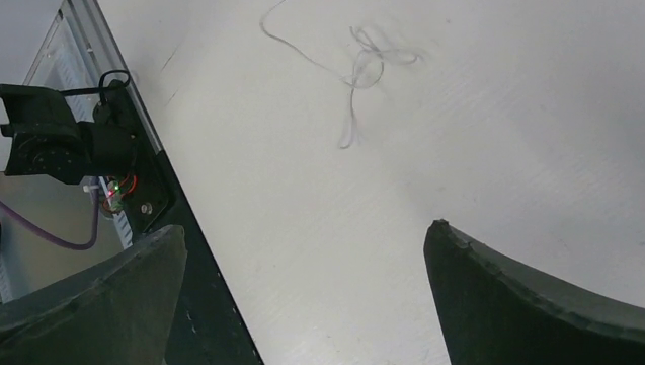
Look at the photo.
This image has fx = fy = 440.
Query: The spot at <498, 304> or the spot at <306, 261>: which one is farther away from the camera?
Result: spot at <306, 261>
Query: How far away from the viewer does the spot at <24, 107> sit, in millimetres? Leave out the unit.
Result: 429
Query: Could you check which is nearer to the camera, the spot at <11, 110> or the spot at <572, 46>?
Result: spot at <572, 46>
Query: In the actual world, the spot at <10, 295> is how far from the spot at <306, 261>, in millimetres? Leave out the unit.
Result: 636
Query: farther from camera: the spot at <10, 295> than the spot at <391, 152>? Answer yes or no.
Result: yes
